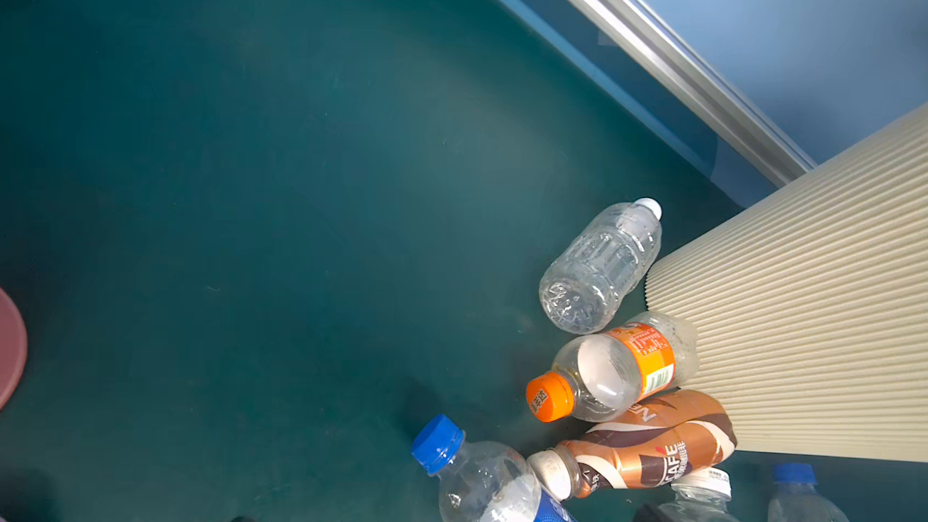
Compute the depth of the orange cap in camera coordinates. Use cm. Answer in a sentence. Seen from the camera, the orange cap lies at a depth of 24.7 cm.
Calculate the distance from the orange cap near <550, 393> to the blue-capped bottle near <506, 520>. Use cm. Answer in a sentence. The Euclidean distance from the orange cap near <550, 393> to the blue-capped bottle near <506, 520> measures 8.2 cm.
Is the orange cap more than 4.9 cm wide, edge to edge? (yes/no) no
